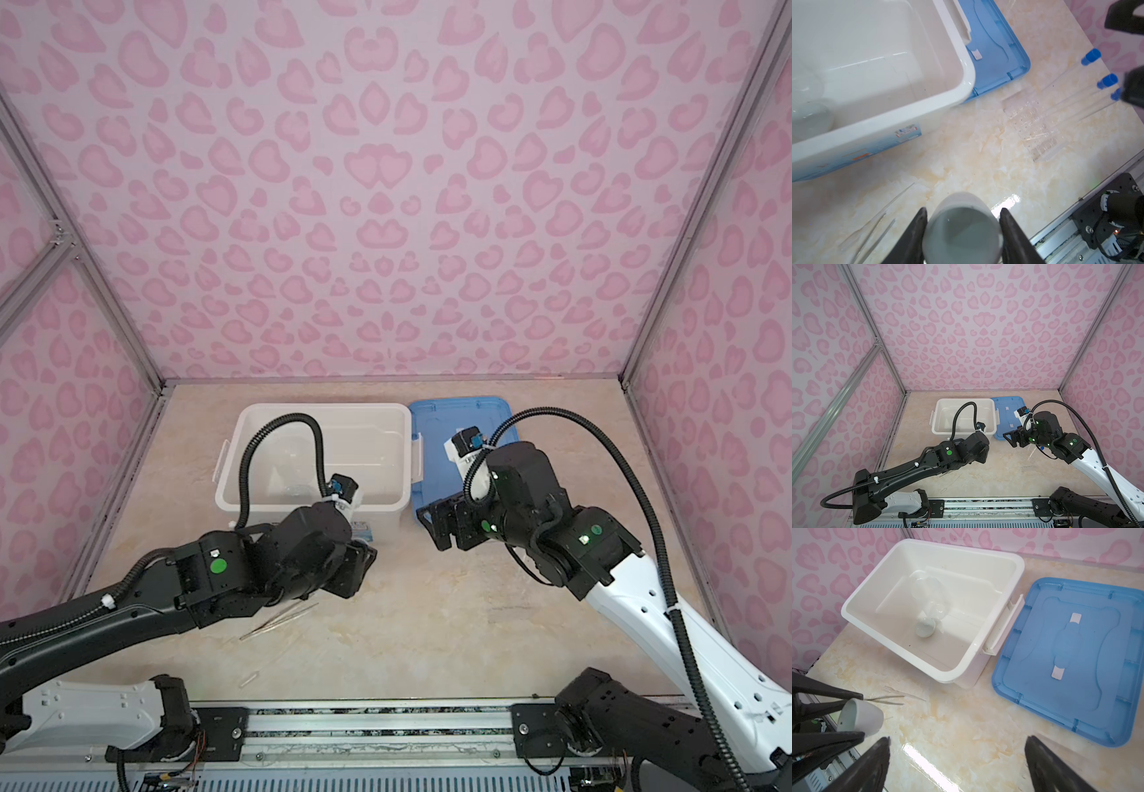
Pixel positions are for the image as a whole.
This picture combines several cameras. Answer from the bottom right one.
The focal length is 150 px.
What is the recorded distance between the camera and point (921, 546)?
0.337 m

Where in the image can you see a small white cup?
(863,717)

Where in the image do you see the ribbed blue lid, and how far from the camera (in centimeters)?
(1078, 665), 33.1 centimeters

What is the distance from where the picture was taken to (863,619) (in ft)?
1.110

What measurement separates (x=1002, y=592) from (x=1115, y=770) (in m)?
0.329

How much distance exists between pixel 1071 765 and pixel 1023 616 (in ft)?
1.021

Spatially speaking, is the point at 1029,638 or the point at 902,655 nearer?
the point at 902,655

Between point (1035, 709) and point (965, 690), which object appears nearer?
point (1035, 709)

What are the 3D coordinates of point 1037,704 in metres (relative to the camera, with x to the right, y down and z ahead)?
(0.142, 0.085, 0.316)

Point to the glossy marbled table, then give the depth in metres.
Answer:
(952, 715), 0.345 metres

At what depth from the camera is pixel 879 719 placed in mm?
175

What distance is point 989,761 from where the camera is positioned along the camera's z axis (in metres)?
0.299

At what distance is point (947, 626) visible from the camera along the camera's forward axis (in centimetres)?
44.2

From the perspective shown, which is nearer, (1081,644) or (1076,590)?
(1081,644)

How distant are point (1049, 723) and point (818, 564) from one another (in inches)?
32.87

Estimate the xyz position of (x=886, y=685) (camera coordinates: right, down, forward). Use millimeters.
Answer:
(-238, 69, 411)

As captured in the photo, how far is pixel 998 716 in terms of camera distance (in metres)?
0.326

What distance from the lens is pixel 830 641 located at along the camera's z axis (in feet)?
1.948

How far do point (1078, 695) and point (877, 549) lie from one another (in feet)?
2.843

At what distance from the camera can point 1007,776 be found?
0.933 ft
